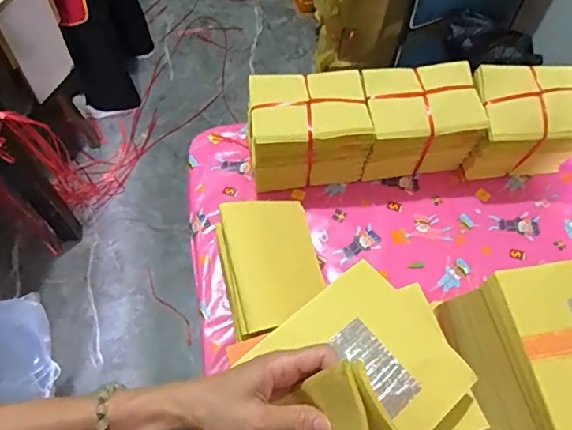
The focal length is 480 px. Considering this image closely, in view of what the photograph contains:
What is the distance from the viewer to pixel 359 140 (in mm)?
664

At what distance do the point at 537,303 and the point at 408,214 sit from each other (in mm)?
282

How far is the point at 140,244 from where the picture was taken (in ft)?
4.992

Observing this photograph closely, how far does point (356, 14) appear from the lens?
145.7 centimetres

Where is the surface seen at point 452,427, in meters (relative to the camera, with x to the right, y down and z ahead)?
(0.168, 0.213, 0.488)

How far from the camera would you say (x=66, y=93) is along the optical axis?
1.664 meters

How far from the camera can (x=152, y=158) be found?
1635mm

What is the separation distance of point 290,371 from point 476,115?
0.483 metres

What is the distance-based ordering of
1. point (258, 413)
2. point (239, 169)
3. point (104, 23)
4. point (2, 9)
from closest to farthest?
1. point (258, 413)
2. point (239, 169)
3. point (2, 9)
4. point (104, 23)

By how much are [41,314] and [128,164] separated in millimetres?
732

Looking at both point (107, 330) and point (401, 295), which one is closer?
point (401, 295)

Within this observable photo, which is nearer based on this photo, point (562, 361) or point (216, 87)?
point (562, 361)

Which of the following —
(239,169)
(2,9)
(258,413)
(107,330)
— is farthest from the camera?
(107,330)

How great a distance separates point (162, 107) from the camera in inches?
67.78

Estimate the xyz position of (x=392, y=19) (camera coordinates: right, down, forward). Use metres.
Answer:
(0.326, -0.598, 1.483)

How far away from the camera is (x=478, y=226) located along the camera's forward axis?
2.450ft

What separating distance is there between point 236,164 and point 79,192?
958 millimetres

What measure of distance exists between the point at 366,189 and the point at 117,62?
1.337 m

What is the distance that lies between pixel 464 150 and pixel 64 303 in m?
1.211

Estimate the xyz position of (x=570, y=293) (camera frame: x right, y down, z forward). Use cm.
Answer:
(29.4, 8.1, 50.0)

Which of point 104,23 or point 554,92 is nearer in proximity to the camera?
point 554,92

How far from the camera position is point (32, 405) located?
1.173 feet

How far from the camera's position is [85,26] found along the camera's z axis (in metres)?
1.612
